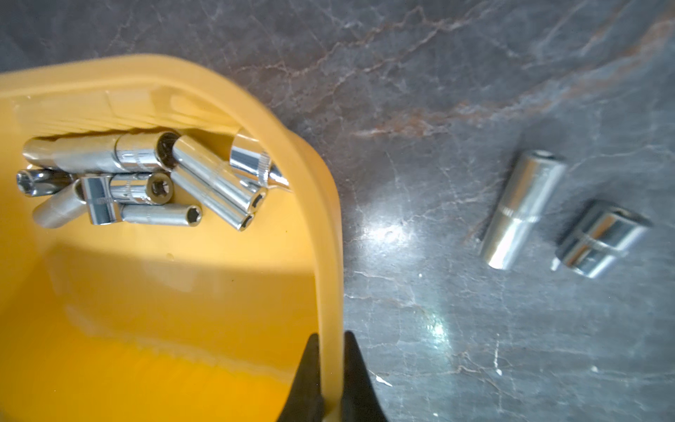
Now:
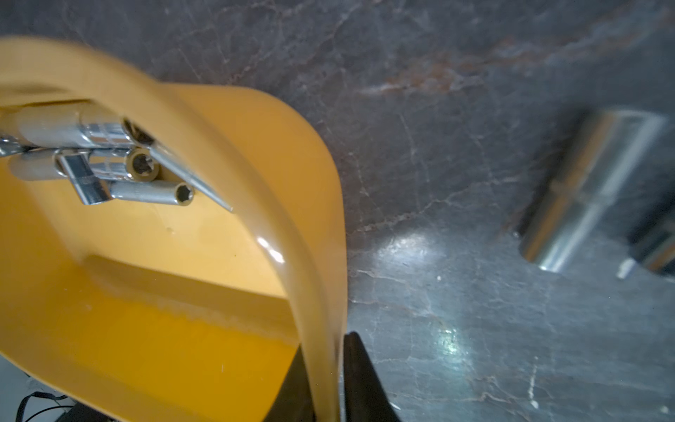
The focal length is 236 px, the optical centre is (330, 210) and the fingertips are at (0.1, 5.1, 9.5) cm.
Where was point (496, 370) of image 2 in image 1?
[468, 346]
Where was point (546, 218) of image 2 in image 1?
[496, 230]
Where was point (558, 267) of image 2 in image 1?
[506, 265]
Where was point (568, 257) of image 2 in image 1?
[512, 258]
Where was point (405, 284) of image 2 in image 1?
[393, 281]
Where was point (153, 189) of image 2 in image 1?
[165, 211]
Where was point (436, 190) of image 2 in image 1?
[415, 208]
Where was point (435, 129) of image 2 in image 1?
[413, 163]
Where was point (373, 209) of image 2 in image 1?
[366, 222]
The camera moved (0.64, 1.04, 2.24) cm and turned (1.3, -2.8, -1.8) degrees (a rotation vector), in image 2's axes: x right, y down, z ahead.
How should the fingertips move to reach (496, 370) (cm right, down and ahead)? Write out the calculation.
Match in image 1: (468, 346)
Lens distortion: small
Corrected for the turn = (468, 346) rotated by (-1.3, 2.8, 1.8) degrees = (481, 362)
Parallax in x = 481 − 496 = -15 px
Pixels from centre = 481 − 330 = 151 px
Depth = (focal length × move right − pixels from centre × move ahead) / parallax = (236 × 0.64 − 151 × 2.24) / (-15) = (151.04 − 338.24) / (-15) = -187.2 / (-15) = 12.5 cm
Right of the camera ≈ 8.8 cm
Down from the camera ≈ 7.9 cm
From the fingertips = (right, down, depth) − fingertips = (8.8, 7.9, 12.5) − (0.1, 5.1, 9.5) = (8.7, 2.8, 3.0) cm
Would the fingertips close on that exact spot? no
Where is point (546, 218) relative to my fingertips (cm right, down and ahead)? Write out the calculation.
Match in image 1: (496, 230)
Lens distortion: small
Corrected for the turn = (496, 230) rotated by (-1.3, 2.8, 1.8) degrees = (513, 242)
Parallax in x = 513 − 546 = -33 px
Pixels from centre = 513 − 330 = 183 px
Depth = (focal length × move right − pixels from centre × move ahead) / parallax = (236 × 0.64 − 183 × 2.24) / (-33) = (151.04 − 409.92) / (-33) = -258.88 / (-33) = 7.8 cm
Right of the camera = (x − centre x) × depth / focal length = (546 − 330) × 7.8 / 236 = 7.1 cm
Down from the camera = (y − centre y) × depth / focal length = (218 − 210) × 7.8 / 236 = 0.3 cm
From the fingertips = (right, down, depth) − fingertips = (7.1, 0.3, 7.8) − (0.1, 5.1, 9.5) = (7.0, -4.8, -1.7) cm
Would the fingertips close on that exact spot? no
